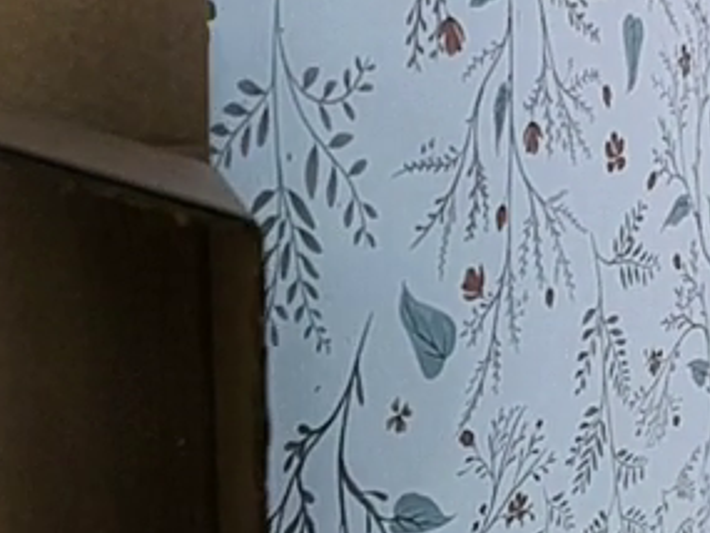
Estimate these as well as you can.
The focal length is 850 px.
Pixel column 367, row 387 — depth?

0.242 m.

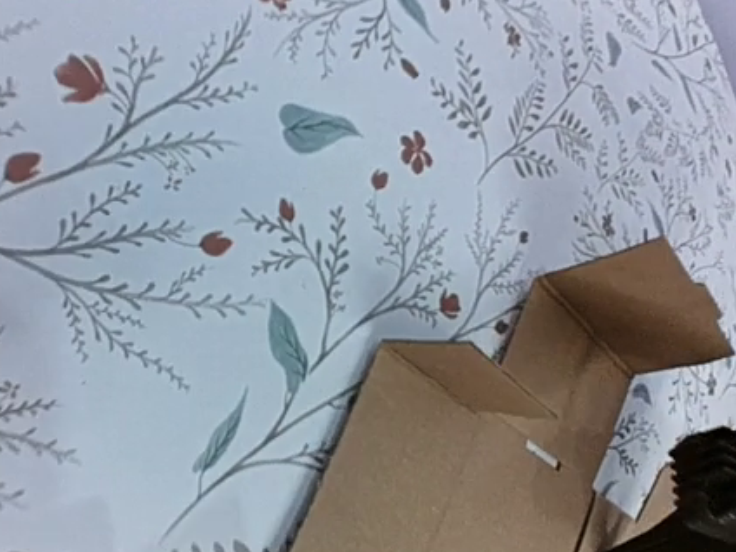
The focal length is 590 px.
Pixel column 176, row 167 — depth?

0.169 m.

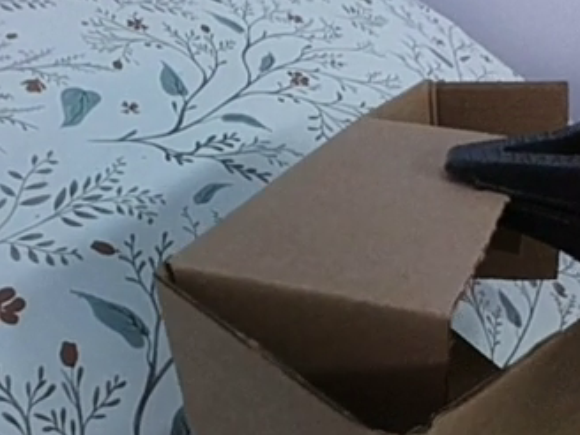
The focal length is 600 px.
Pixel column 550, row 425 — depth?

0.125 m.

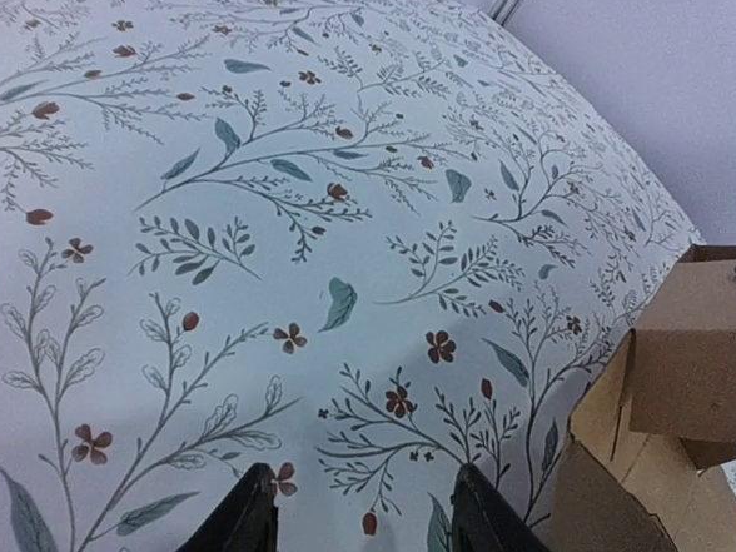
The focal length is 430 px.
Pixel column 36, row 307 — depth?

0.123 m.

